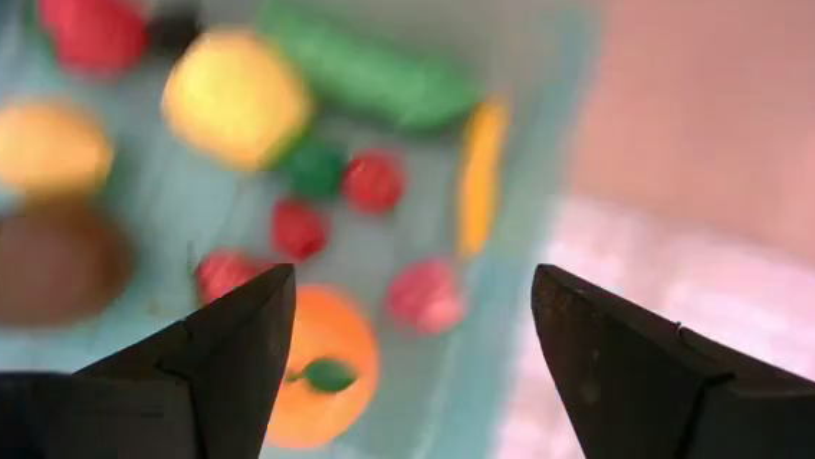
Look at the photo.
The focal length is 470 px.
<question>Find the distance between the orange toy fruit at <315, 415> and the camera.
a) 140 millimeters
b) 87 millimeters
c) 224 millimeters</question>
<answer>a</answer>
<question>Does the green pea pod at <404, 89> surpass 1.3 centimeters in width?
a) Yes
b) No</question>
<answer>a</answer>
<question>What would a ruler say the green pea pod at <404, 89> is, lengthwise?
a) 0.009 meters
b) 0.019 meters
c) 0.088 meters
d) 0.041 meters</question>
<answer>c</answer>
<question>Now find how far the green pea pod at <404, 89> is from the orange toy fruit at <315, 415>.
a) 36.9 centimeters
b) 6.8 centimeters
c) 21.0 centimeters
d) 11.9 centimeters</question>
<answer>d</answer>
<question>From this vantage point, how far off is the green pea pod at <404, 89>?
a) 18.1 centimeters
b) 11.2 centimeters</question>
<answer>a</answer>
